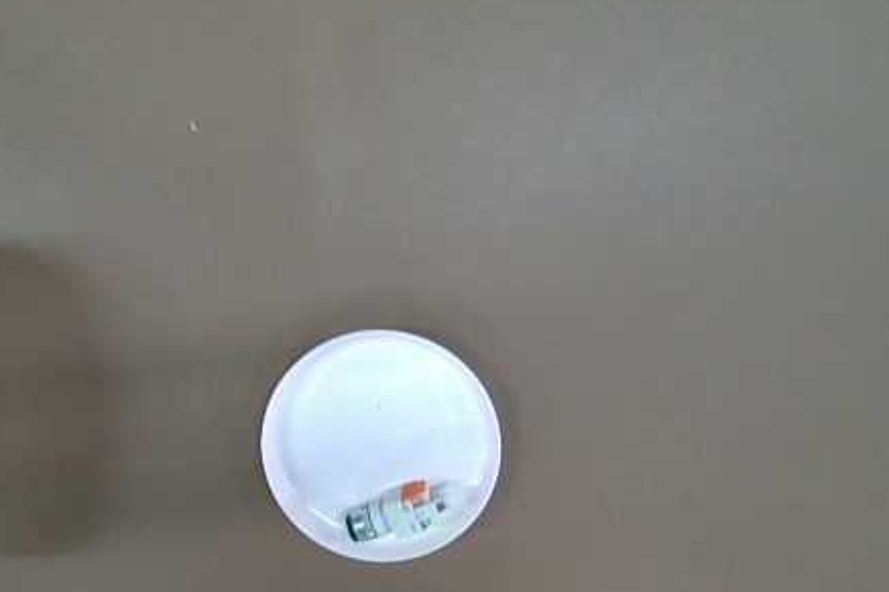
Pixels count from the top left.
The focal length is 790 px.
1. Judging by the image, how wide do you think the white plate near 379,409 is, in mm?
Looks like 182 millimeters.
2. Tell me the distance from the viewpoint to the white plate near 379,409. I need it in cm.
Maybe 61.2 centimeters.
